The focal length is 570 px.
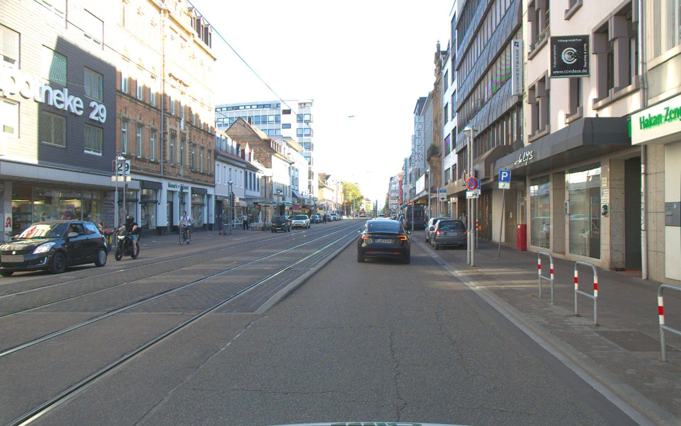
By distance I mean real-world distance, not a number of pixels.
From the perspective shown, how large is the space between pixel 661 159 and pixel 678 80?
1.73 m

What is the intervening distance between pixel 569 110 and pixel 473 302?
11.3 meters

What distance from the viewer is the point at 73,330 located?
7.87 meters

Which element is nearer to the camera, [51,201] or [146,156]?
[51,201]

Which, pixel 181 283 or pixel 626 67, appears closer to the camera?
pixel 181 283

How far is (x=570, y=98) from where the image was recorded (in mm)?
19651

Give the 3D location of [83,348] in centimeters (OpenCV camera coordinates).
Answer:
(-305, 154, 666)

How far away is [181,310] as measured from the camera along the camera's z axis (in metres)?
9.42

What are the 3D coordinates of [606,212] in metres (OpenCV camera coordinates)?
(7.43, 0.08, 16.34)

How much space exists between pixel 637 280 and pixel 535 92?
440 inches

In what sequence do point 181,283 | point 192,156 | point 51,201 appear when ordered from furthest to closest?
point 192,156
point 51,201
point 181,283

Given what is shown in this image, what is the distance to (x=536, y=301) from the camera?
1089 centimetres

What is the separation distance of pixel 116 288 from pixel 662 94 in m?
12.9

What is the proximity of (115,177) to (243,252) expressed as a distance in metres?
11.7

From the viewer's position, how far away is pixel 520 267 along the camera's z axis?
17755mm

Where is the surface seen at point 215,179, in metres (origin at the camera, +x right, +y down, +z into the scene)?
(-13.08, -2.93, 57.44)

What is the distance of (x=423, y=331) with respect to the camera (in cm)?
799

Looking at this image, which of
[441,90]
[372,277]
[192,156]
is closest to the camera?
[372,277]

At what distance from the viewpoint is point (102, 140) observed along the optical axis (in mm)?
34199

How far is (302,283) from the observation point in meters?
13.0

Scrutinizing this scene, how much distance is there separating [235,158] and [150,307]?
5686cm

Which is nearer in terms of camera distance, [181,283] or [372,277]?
[181,283]

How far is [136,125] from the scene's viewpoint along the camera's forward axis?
128 feet
